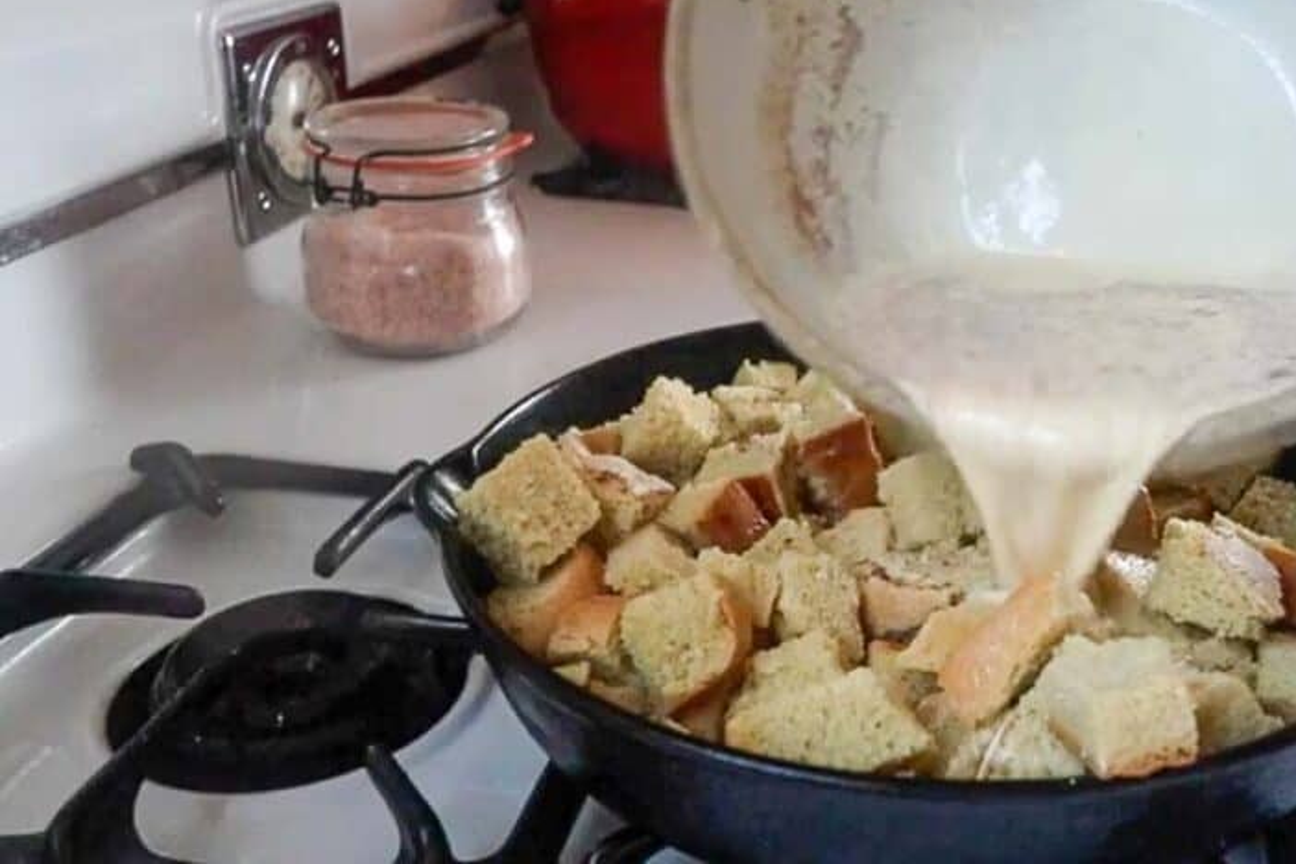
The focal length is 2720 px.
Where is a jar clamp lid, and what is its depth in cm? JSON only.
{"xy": [408, 148], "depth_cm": 100.1}
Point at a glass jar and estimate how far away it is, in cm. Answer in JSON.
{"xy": [414, 226], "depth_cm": 102.8}
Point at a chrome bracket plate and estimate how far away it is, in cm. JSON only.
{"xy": [277, 109], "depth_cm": 104.3}
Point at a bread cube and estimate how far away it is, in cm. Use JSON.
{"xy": [833, 726], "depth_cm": 72.9}
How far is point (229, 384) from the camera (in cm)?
101.3
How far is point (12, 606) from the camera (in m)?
0.805
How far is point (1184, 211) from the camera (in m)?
0.846
